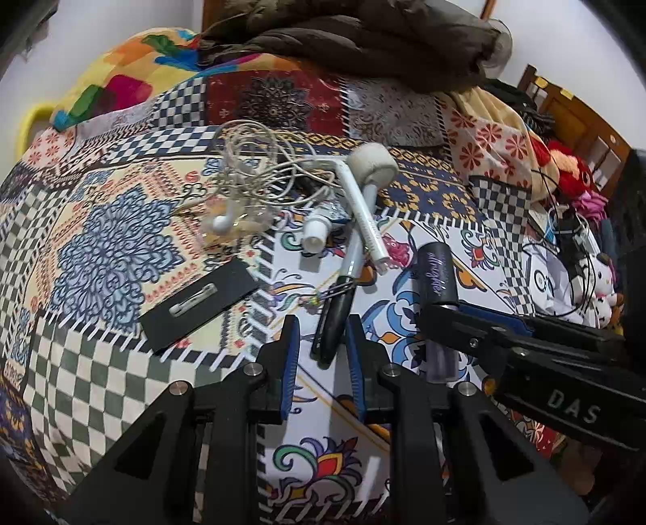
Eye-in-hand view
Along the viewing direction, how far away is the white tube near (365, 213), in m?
0.147 meters

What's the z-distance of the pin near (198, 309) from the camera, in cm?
12.5 centimeters

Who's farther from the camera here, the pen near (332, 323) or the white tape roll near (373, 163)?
the white tape roll

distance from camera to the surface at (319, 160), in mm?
180 millimeters

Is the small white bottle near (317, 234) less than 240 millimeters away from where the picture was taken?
yes

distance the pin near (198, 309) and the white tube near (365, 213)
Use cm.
11.3 centimeters

